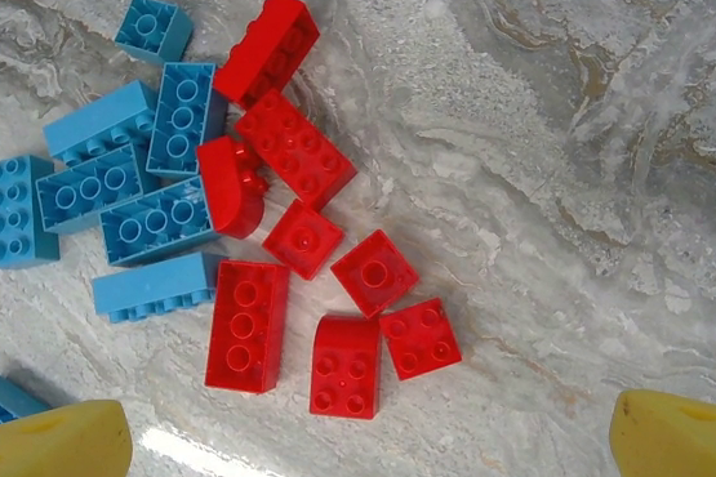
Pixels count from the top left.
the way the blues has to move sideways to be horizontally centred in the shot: right.
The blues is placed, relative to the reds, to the left in this shot.
